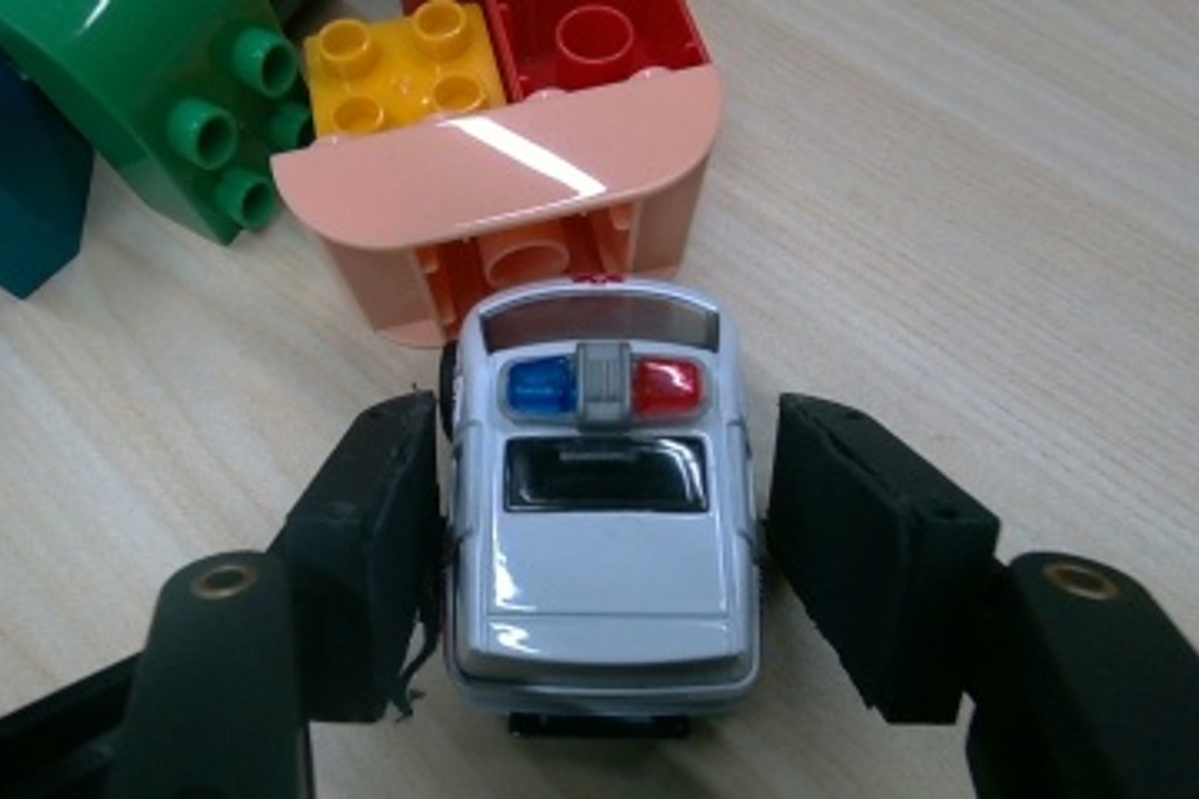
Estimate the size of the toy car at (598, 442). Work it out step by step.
Physical size: about 4.8 cm
Endpoints: (596, 277), (602, 713)
Apparent size = sqrt((602 - 596)^2 + (713 - 277)^2) = 436 px
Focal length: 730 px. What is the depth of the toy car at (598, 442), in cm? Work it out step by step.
Depth = focal length * physical size / apparent size = 730 * 4.8 / 436 = 8.0 cm
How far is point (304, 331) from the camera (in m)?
0.126
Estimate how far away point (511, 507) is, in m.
0.077
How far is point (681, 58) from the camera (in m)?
0.119
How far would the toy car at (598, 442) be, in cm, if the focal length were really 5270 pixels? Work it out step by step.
Depth = focal length * physical size / apparent size = 5270 * 4.8 / 436 = 58.0 cm
